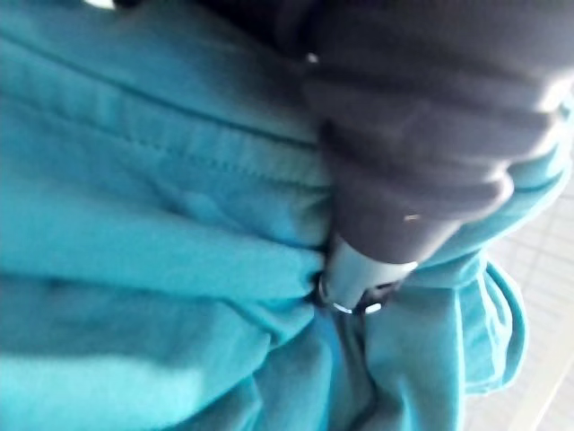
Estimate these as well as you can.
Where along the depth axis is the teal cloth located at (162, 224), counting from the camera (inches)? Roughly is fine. 3 inches from the camera.
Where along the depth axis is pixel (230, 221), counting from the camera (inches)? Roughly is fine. Maybe 3 inches.
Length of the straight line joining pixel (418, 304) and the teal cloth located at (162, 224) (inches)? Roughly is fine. They're about 4 inches apart.
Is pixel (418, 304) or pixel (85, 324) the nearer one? Should be pixel (85, 324).
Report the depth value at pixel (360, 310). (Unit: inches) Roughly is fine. The depth is 4 inches.
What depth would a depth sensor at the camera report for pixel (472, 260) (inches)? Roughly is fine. Depth: 4 inches.
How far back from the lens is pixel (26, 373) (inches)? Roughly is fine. Roughly 2 inches.
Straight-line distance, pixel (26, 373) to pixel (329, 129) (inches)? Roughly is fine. About 3 inches apart.
